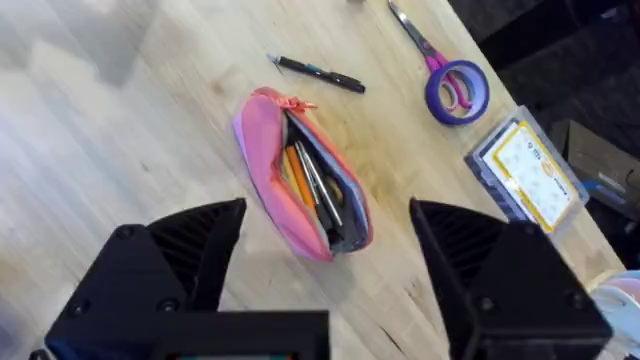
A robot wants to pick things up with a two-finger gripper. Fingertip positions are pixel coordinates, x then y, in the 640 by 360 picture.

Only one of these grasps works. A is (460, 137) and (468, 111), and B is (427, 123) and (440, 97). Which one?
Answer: B

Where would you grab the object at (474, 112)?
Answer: [[445, 98], [451, 49]]

